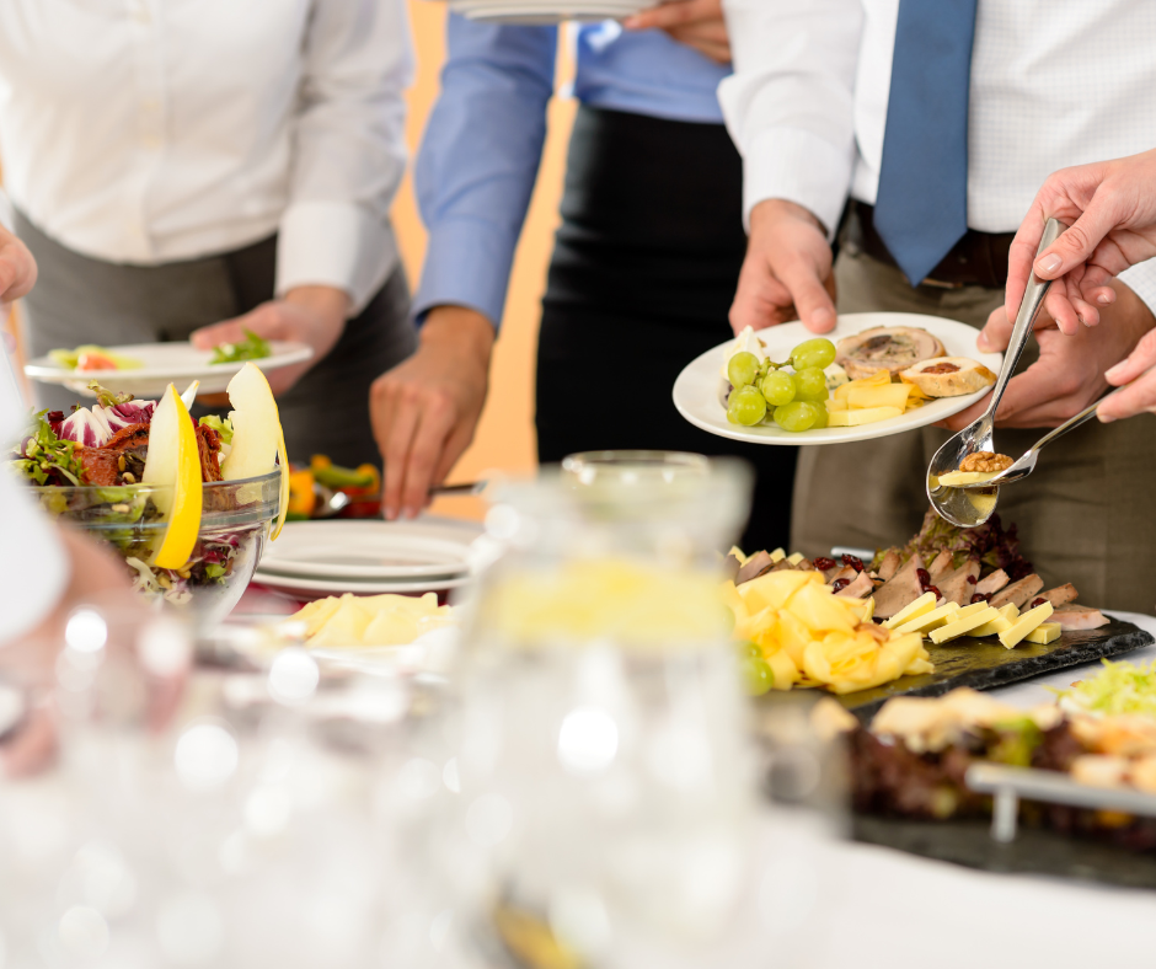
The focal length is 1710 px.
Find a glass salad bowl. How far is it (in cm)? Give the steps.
Location: (145, 533)
Edges: (32, 493), (261, 550)
Size in pixels = sqrt((261 - 32)^2 + (550 - 493)^2) = 236 px
True size ≈ 15.2 cm
Distance = focal length * true size / size in pixels = 1710 * 15.2 / 236 = 110.1 cm
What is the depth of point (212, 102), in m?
1.936
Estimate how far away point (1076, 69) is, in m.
1.482
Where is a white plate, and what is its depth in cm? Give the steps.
Location: (785, 340)
Edges: (674, 401), (1001, 357)
Size in pixels = sqrt((1001 - 674)^2 + (401 - 357)^2) = 330 px
True size ≈ 27.9 cm
Distance = focal length * true size / size in pixels = 1710 * 27.9 / 330 = 144.6 cm
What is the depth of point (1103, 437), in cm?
153.1
